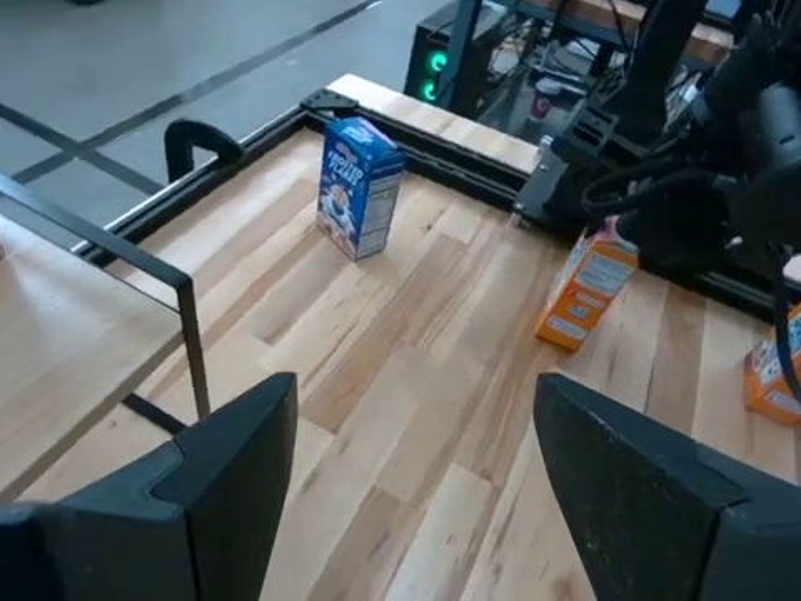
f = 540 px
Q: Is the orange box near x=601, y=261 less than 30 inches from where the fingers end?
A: yes
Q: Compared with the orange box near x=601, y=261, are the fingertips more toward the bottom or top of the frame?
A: bottom
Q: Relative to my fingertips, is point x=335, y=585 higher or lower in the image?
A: lower
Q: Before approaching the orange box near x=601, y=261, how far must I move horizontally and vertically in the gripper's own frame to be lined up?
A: right: 7.0 inches, then down: 2.5 inches
